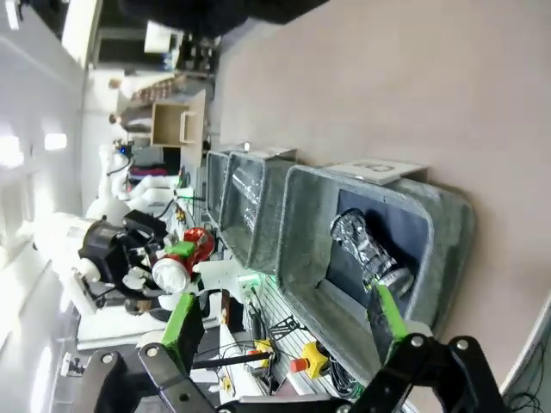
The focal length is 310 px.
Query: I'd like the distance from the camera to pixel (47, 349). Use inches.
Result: 106.3
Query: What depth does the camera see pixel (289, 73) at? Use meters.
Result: 0.666
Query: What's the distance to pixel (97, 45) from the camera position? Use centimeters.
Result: 493.7
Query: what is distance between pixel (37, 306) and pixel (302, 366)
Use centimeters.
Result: 349.3
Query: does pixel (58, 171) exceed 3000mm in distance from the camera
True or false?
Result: true
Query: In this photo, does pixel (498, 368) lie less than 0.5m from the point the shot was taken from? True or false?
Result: true
